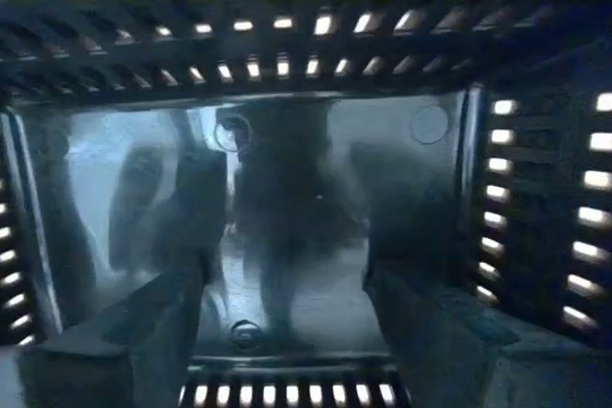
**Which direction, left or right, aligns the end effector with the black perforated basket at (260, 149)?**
Left, that's it.

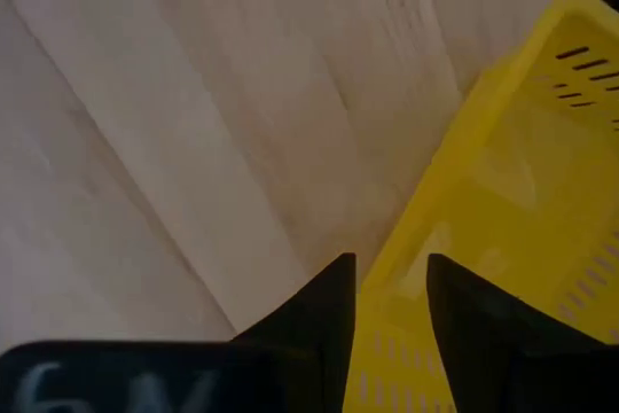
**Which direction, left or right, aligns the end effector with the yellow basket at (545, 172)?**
Right, that's it.

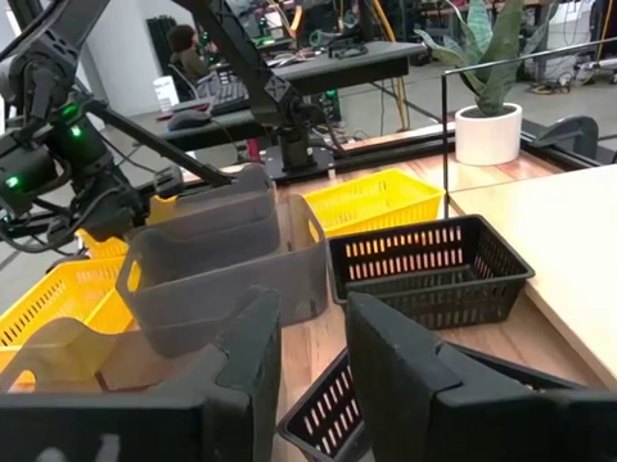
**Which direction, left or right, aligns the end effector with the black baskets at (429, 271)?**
Right, that's it.

